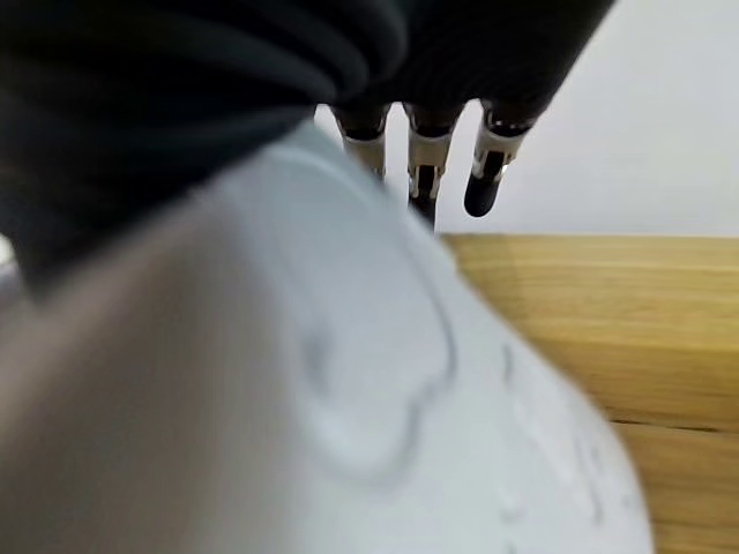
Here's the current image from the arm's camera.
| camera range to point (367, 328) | 2.9 in. |
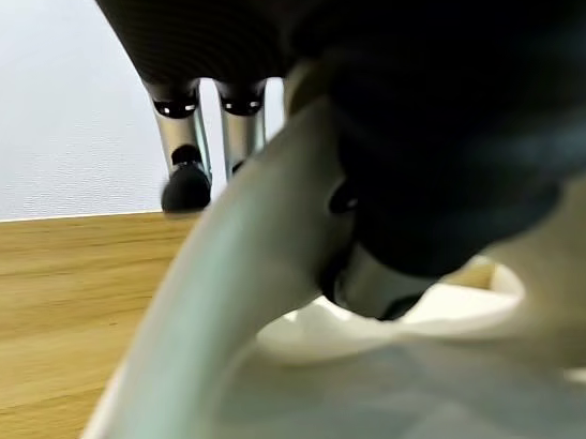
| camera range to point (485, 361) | 3.9 in. |
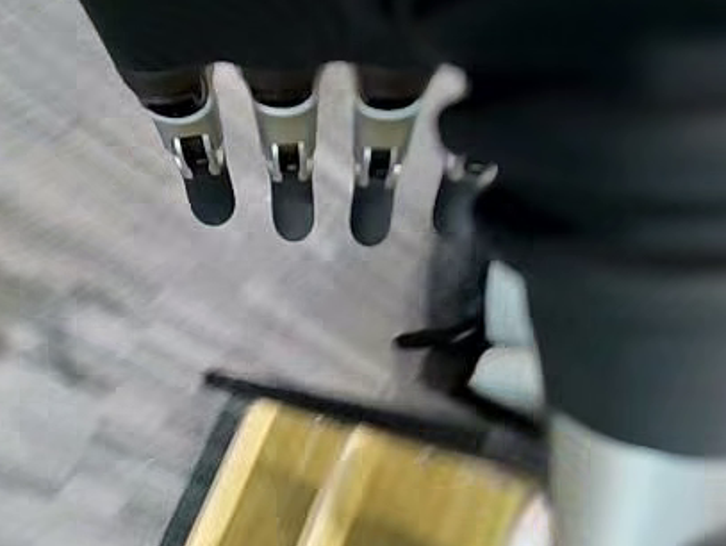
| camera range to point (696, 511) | 3.2 in. |
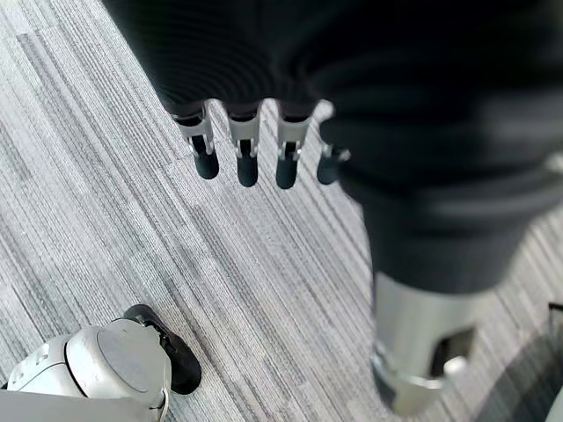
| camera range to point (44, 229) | 18.6 in. |
